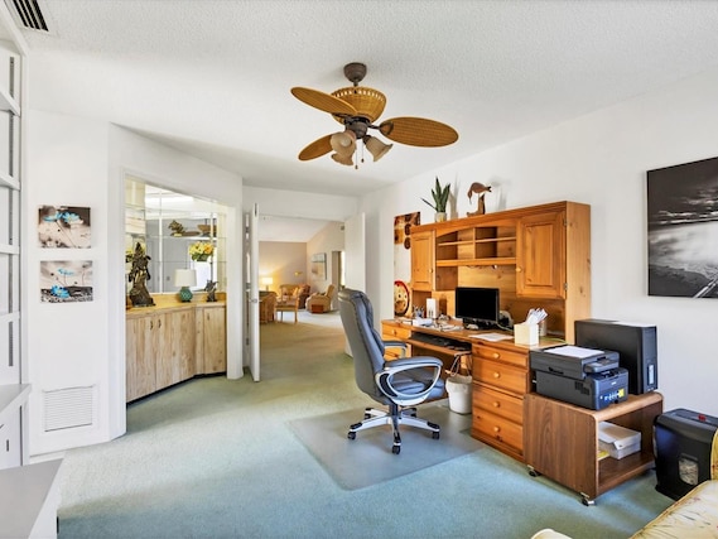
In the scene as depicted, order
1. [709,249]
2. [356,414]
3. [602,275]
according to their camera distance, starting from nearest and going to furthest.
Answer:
[709,249] < [602,275] < [356,414]

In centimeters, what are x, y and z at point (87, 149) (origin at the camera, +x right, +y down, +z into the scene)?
(-211, -93, 289)

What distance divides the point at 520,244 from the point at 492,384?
113 cm

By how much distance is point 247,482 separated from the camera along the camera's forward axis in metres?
2.34

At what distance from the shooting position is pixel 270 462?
259 centimetres

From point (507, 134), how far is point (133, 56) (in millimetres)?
2857

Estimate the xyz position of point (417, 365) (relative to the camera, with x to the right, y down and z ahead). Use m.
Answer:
(0.42, 0.69, 2.73)

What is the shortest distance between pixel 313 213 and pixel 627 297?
419cm

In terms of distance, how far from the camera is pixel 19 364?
168 centimetres

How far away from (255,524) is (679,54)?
3442 mm

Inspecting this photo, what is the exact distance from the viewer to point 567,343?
9.19 ft

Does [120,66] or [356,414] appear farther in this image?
[356,414]

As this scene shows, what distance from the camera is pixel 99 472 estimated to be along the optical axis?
2458 millimetres

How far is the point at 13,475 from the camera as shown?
101 centimetres

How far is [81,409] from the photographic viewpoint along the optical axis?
112 inches

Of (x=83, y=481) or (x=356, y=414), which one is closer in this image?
(x=83, y=481)

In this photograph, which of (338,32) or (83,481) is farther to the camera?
(83,481)

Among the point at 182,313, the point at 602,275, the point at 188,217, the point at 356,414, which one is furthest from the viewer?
the point at 188,217

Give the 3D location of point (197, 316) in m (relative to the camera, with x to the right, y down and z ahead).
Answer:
(-1.99, 0.57, 4.59)

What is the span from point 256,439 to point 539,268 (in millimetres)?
2583

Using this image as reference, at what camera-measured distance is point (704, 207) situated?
228 cm

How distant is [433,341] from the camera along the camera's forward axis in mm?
3425

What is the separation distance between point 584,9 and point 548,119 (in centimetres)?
134
